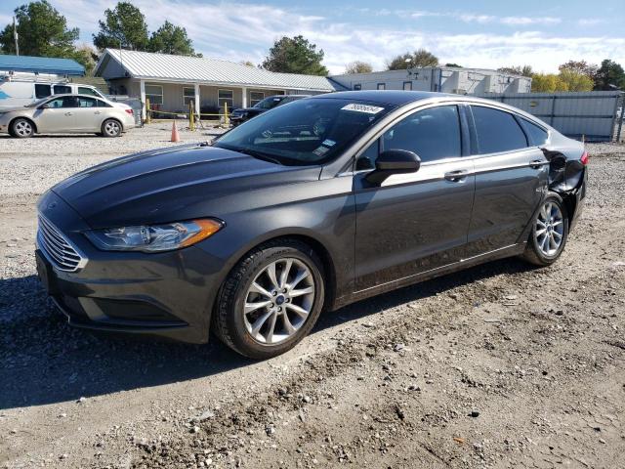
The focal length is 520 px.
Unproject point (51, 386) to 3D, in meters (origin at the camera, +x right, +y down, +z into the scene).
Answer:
(-1.49, 0.87, 2.97)

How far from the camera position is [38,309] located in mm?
3828

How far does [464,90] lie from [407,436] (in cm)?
4327

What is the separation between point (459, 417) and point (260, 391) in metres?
1.12

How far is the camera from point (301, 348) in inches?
139

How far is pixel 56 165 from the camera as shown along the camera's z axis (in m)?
10.6

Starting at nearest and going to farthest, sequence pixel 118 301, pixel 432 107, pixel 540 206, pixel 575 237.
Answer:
pixel 118 301 → pixel 432 107 → pixel 540 206 → pixel 575 237

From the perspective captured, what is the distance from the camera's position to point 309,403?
2.92m

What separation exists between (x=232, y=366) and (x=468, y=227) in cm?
224

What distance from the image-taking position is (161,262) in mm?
2846

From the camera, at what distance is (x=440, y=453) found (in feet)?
8.36

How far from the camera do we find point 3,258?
16.1ft

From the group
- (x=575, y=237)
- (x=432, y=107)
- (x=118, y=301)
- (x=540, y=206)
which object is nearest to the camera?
(x=118, y=301)

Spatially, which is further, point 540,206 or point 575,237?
point 575,237

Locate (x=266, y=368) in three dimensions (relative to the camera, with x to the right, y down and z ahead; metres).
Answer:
(-0.29, 0.84, 3.26)

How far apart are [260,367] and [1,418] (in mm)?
1408

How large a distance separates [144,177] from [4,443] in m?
1.67

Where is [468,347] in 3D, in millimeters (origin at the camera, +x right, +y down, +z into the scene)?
(1088, 788, 3635)

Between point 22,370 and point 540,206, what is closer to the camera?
point 22,370

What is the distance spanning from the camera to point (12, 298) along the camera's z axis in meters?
4.00

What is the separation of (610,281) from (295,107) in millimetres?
3448

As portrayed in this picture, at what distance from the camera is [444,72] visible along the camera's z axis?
40688mm
